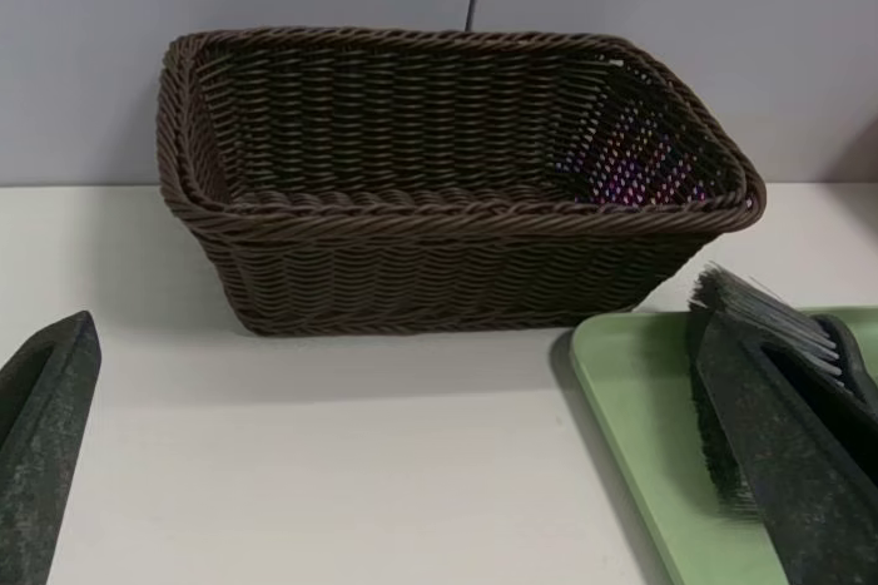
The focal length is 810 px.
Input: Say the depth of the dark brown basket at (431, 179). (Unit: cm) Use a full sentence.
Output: In this image, the depth of the dark brown basket at (431, 179) is roughly 54.4 cm.
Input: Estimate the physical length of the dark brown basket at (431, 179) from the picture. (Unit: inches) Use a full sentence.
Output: The true length of the dark brown basket at (431, 179), not its pixel size, is 11.7 in.
